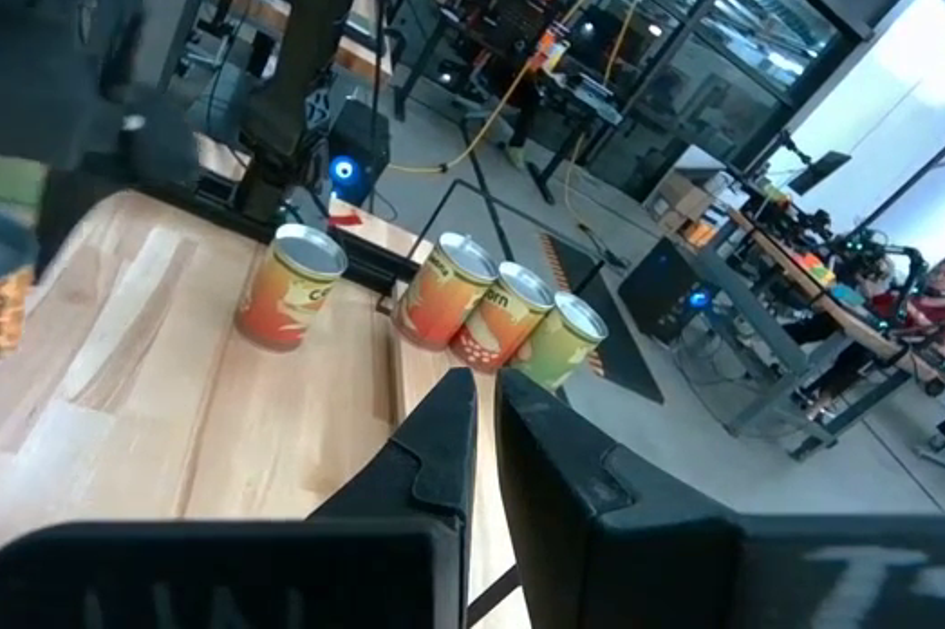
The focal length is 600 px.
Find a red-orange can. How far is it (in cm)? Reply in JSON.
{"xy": [514, 304], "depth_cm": 56.6}
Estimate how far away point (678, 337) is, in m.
3.65
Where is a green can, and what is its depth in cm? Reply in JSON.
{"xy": [571, 331], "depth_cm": 58.2}
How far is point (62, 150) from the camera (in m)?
0.23
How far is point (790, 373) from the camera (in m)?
2.87
